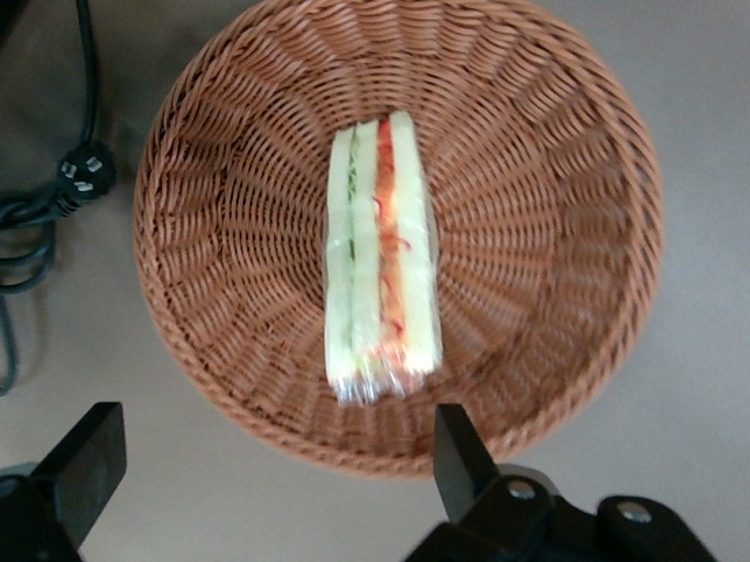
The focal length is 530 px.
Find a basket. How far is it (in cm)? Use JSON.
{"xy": [224, 358], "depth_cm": 34.3}
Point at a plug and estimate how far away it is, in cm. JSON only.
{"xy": [18, 220], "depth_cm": 37.0}
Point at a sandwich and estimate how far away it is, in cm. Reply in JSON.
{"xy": [382, 254], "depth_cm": 25.3}
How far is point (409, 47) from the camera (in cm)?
30.2
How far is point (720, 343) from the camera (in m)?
0.334
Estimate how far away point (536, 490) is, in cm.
10.2
